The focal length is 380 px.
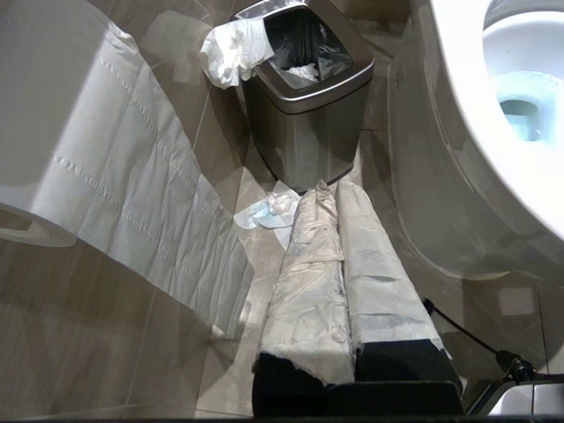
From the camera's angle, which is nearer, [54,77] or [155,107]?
[54,77]

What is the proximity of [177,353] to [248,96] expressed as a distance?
42.4cm

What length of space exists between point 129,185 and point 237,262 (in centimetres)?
26.5

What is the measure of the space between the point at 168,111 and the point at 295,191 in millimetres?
582

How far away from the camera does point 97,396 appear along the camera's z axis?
0.380 meters

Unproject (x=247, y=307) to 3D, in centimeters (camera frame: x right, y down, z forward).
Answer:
(-6.3, 18.6, 74.6)

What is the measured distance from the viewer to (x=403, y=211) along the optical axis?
745 millimetres

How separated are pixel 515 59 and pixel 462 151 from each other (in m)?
0.295

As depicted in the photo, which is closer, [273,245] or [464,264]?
[464,264]

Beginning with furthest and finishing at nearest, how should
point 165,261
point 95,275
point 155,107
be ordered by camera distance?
point 95,275
point 165,261
point 155,107

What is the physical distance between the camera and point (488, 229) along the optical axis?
41.8 centimetres

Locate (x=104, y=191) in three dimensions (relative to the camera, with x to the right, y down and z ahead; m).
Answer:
(-0.085, -0.010, 0.191)

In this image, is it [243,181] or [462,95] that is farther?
[243,181]

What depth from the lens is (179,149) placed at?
263 millimetres

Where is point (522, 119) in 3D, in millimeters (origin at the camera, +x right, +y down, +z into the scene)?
(402, -153, 621)

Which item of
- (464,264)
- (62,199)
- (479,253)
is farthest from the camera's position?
(464,264)

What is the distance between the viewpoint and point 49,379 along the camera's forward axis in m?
0.309

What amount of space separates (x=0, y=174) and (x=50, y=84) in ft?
0.145

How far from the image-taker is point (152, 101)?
22.1cm

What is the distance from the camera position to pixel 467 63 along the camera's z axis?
41.6 cm

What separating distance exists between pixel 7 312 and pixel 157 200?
12.9 cm

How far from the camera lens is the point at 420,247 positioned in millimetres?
740

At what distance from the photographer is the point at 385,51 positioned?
100.5cm
